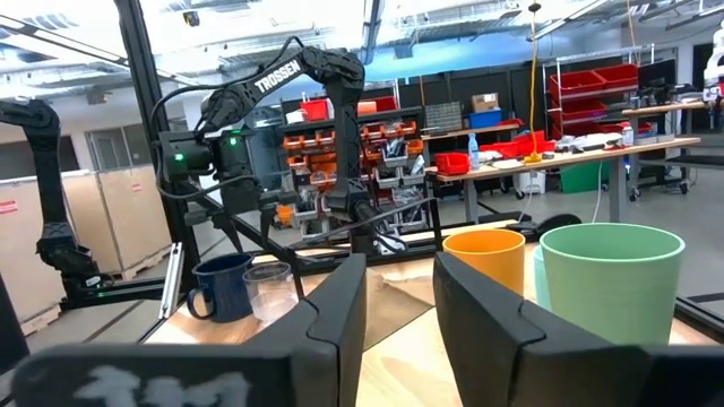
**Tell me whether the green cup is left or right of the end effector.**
right

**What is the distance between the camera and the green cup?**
0.223 m

